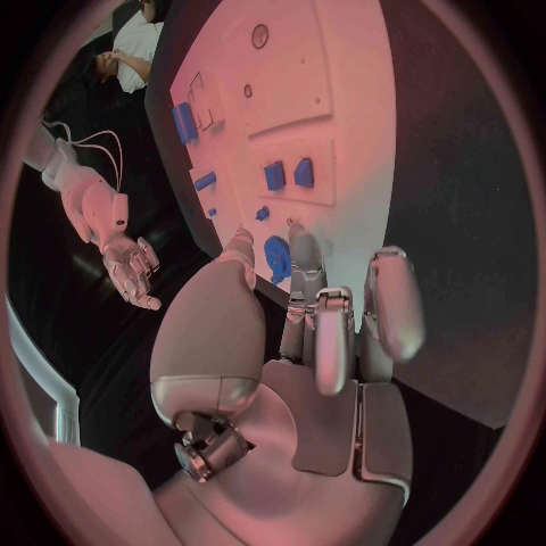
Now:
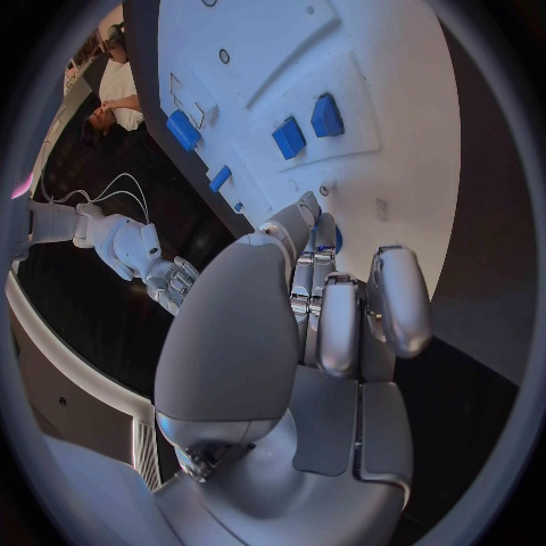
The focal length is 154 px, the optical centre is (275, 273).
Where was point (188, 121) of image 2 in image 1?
[192, 117]
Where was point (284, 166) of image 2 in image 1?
[264, 194]
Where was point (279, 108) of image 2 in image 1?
[273, 151]
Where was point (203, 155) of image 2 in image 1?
[192, 153]
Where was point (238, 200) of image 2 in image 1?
[213, 206]
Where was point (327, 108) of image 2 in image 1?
[306, 168]
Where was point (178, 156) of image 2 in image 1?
[165, 141]
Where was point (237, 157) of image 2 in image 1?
[225, 170]
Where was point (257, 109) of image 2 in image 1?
[257, 143]
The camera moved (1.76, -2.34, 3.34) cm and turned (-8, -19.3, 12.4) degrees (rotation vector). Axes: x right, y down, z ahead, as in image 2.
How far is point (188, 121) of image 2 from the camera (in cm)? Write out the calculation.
In image 1: (192, 117)
Lens distortion: too large to triangulate
Depth by eye ≈ 18.2 cm
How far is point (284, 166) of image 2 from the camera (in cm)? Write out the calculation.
In image 1: (264, 194)
Lens distortion: too large to triangulate
Depth by eye ≈ 14.4 cm
